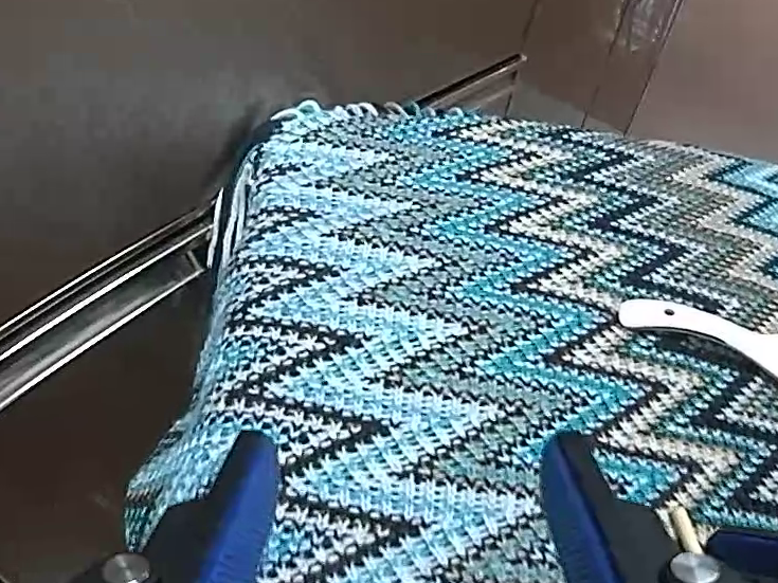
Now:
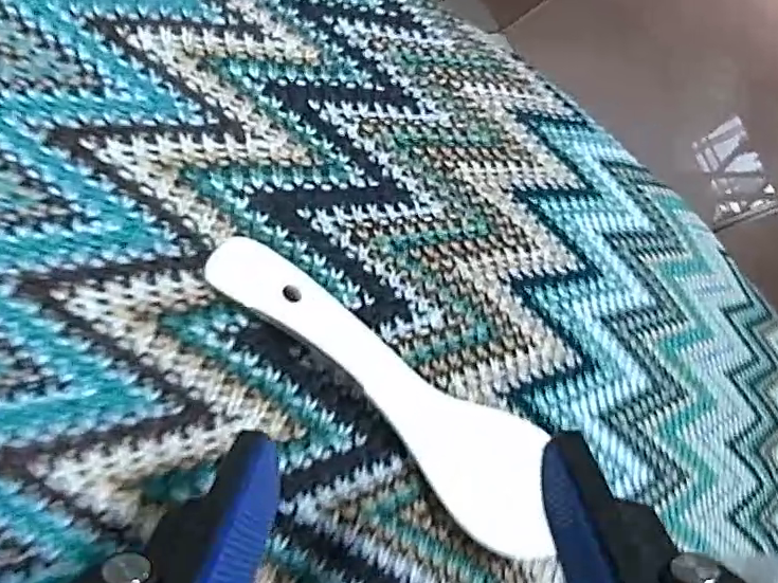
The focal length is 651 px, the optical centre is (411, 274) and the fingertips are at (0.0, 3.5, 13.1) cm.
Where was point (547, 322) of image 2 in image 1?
out of view
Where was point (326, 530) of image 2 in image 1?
[744, 422]
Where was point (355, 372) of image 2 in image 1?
[719, 339]
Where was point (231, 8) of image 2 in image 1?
[541, 193]
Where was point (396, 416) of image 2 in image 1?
[750, 352]
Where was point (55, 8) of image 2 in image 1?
[463, 228]
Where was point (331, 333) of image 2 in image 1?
[698, 324]
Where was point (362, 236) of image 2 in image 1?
[678, 277]
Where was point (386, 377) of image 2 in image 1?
[735, 335]
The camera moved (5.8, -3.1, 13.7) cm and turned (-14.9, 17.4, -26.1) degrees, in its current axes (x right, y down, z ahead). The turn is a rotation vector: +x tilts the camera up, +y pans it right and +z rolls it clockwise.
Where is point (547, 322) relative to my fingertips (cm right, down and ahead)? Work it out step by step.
Same point in image 1: out of view, so can't triangulate
Depth ≈ 23.6 cm
Right of the camera = (x − centre x) × depth ÷ focal length = (547 − 411) × 23.6 ÷ 651 = 4.9 cm
Down from the camera = (y − centre y) × depth ÷ focal length = (322 − 274) × 23.6 ÷ 651 = 1.7 cm
From the fingertips = (right, down, depth) − fingertips = (4.9, 1.7, 23.6) − (0.0, 3.5, 13.1) = (4.9, -1.8, 10.5) cm
Would closing now pinch that exact spot? no
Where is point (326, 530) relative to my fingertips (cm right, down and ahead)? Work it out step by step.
Same point in image 1: (744, 422)
Lens distortion: too large to triangulate
Depth ≈ 15.5 cm
Right of the camera ≈ -2.2 cm
Down from the camera ≈ 6.5 cm
From the fingertips = (right, down, depth) − fingertips = (-2.2, 6.5, 15.5) − (0.0, 3.5, 13.1) = (-2.2, 3.0, 2.4) cm
Would closing now pinch that exact spot? no
